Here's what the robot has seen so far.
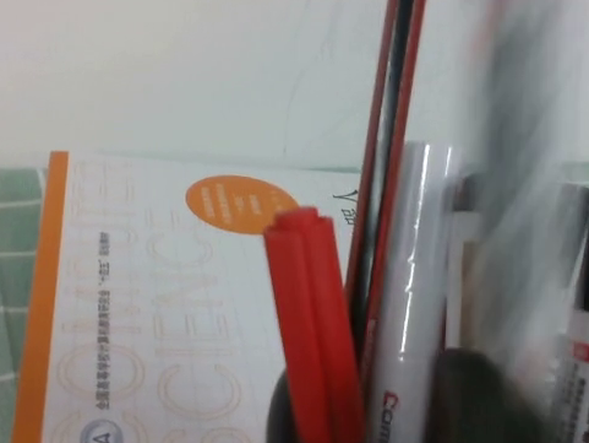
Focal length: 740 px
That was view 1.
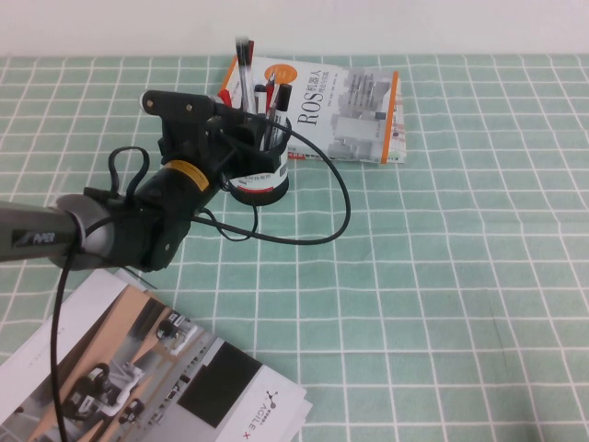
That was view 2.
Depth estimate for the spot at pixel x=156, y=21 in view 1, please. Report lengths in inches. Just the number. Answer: 14.7
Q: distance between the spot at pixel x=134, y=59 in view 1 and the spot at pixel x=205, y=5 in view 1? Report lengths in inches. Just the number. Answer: 1.8
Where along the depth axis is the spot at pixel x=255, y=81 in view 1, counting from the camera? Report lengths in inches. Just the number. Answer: 16.3
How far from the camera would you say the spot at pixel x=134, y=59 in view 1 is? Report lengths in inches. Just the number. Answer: 15.0
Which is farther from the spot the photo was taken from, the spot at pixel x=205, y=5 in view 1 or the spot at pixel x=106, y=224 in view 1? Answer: spot at pixel x=205, y=5 in view 1
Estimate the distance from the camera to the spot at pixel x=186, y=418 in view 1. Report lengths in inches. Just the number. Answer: 8.7
